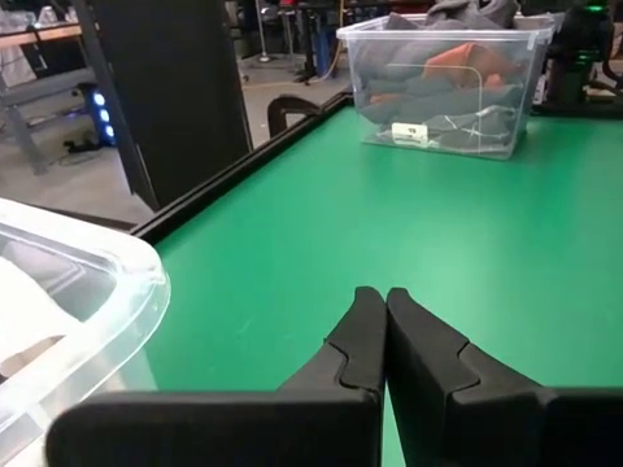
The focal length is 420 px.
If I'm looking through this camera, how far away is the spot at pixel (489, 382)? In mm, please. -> Maybe 58 millimetres.
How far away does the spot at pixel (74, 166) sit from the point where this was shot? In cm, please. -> Looks like 274.3 centimetres.
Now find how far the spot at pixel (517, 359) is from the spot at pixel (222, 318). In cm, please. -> The distance is about 21.0 centimetres.
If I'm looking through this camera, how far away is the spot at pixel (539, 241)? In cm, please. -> I'd say 35.7 centimetres.
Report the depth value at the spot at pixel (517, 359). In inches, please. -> That's 10.3 inches.
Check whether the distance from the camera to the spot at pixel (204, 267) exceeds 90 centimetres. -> Nope
